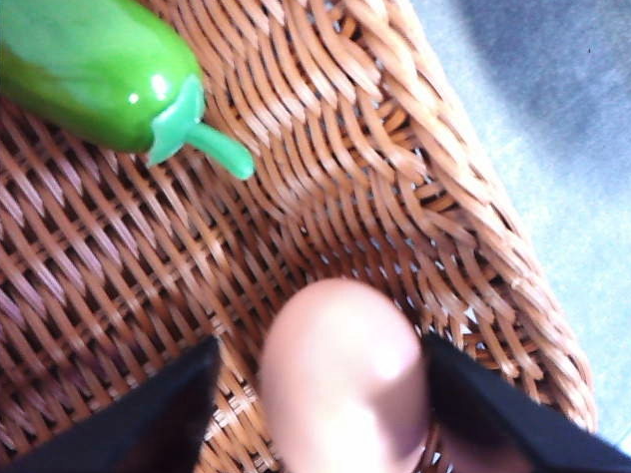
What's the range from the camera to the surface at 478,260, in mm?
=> 109 mm
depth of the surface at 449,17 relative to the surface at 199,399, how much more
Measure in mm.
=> 64 mm
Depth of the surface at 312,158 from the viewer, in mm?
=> 117 mm
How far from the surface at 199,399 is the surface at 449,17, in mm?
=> 156 mm
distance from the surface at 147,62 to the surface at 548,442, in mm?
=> 101 mm
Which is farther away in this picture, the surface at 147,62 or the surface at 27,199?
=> The surface at 27,199
